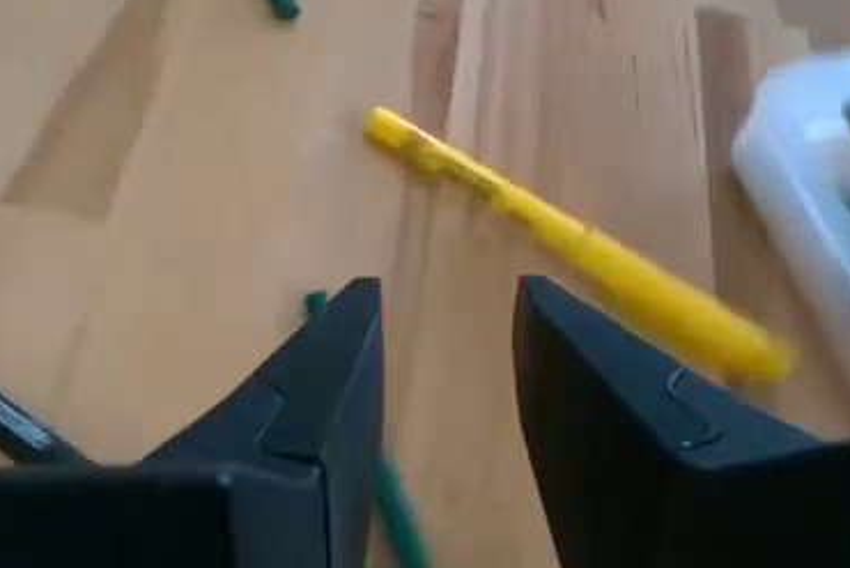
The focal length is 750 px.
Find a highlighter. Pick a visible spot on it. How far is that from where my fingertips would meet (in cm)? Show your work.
Where the fingertips would meet: pixel (447, 303), depth ≈ 10.9 cm
Highlighter: pixel (570, 242), depth ≈ 21.5 cm
Forward = object depth - fingertip depth = 21.5 - 10.9 = 10.6 cm
Right of the fingertips ≈ 4.6 cm
Down from the fingertips ≈ 0.1 cm
Distance = sqrt(forward^2 + right^2 + down^2) = sqrt(10.6^2 + 4.6^2 + 0.1^2) = 11.6 cm
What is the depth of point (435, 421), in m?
0.195
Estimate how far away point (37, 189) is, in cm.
21.5
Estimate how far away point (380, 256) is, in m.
0.216
